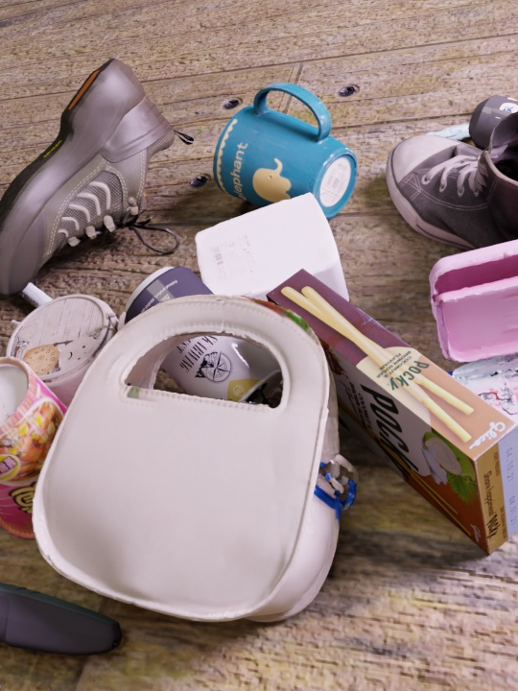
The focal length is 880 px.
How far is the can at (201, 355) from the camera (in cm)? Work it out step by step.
Endpoints: (146, 277), (260, 401)
Physical span ≈ 12.1 cm
Span in pixels = √((260 − 146)² + (401 − 277)²) = 168 px
Depth = focal length × physical span / span in pixels = 880 × 12.1 / 168 = 63.4 cm
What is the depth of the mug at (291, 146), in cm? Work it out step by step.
Endpoints: (212, 166), (357, 166)
Physical span ≈ 12.4 cm
Span in pixels = 357 − 212 = 145 px
Depth = focal length × physical span / span in pixels = 880 × 12.4 / 145 = 75.3 cm
